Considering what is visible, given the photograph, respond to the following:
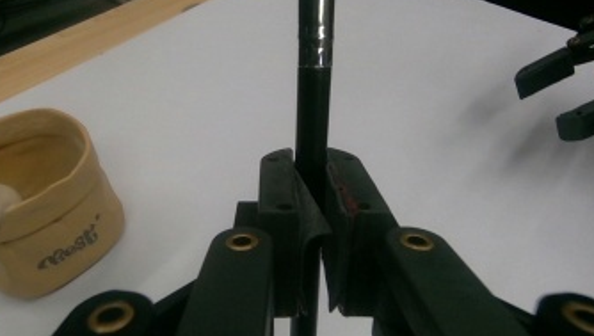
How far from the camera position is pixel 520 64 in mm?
413

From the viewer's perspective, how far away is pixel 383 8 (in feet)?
1.53

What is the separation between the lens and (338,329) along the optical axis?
223mm

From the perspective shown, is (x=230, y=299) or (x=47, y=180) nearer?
(x=230, y=299)

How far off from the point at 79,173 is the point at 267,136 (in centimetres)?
15.8

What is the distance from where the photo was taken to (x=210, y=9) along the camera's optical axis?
0.43 meters

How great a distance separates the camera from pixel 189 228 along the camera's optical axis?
0.25 m

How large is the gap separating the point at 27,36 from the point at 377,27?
5.182 ft

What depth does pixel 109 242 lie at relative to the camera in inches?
8.90

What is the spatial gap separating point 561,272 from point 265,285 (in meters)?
0.27

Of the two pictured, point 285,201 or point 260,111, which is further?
point 260,111

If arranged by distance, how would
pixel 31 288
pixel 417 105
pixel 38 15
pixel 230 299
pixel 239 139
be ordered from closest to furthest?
1. pixel 230 299
2. pixel 31 288
3. pixel 239 139
4. pixel 417 105
5. pixel 38 15

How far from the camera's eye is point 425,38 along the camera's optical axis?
1.416ft

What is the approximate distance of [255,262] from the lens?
0.220 ft

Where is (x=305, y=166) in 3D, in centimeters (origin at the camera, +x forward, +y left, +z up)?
(10.0, -0.2, 0.0)

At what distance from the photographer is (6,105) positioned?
30.5cm

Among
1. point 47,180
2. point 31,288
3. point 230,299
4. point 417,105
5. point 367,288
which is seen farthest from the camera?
point 417,105

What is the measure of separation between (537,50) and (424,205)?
0.27m

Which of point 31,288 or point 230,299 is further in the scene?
point 31,288

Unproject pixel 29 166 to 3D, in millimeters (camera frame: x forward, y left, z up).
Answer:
(220, 162, 1)

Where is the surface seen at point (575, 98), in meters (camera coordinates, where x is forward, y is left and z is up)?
(0.386, -0.265, 0.067)

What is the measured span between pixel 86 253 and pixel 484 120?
0.33m

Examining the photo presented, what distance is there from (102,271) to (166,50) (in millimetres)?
234
